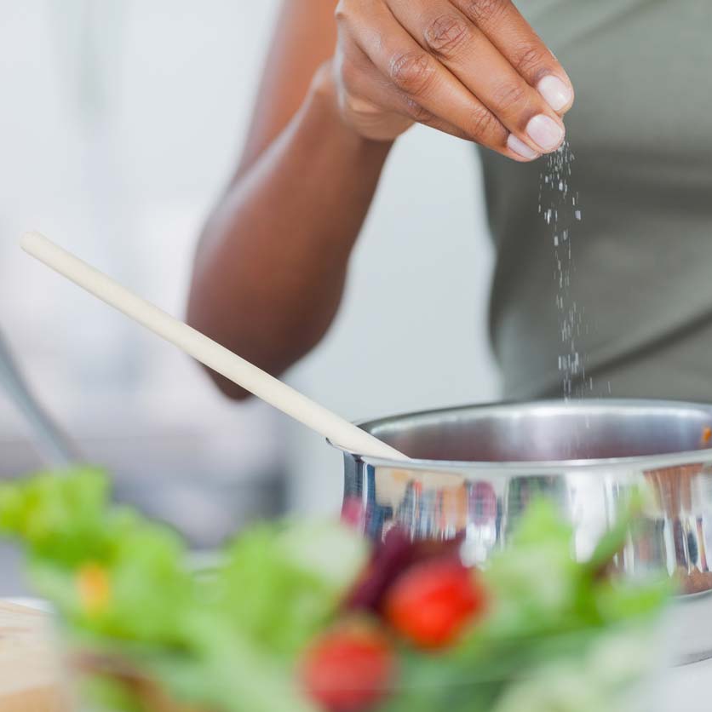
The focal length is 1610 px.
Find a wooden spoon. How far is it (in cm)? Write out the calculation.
Pixel: (209, 351)
Endpoints: (23, 239), (404, 457)
Apparent span = √((404 - 23)² + (457 - 239)²) = 439 px
Actual span ≈ 18.2 cm
Depth = focal length · actual span / apparent span = 1610 · 18.2 / 439 = 66.7 cm
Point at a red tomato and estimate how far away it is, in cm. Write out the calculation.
Pixel: (433, 602)
Endpoints: (392, 624), (474, 580)
Apparent span = √((474 - 392)² + (624 - 580)²) = 93 px
Actual span ≈ 2.5 cm
Depth = focal length · actual span / apparent span = 1610 · 2.5 / 93 = 43.3 cm
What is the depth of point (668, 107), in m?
0.996
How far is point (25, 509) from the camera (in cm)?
45.0
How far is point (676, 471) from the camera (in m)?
0.602
